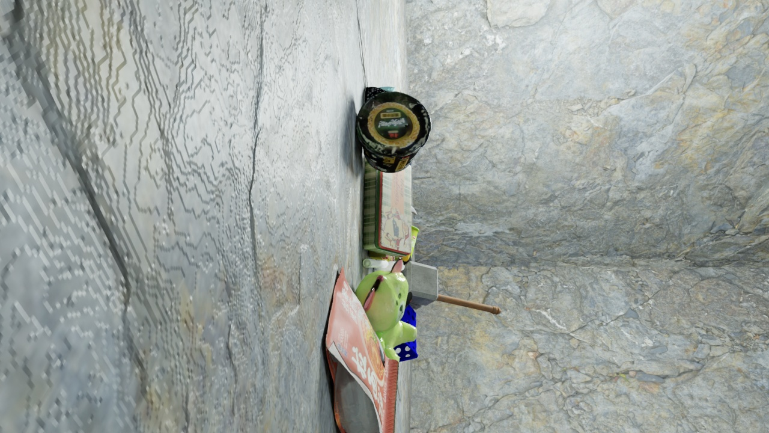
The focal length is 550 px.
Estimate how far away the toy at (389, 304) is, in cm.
98.3
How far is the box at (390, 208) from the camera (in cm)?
114.0
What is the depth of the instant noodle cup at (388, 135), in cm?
105.5
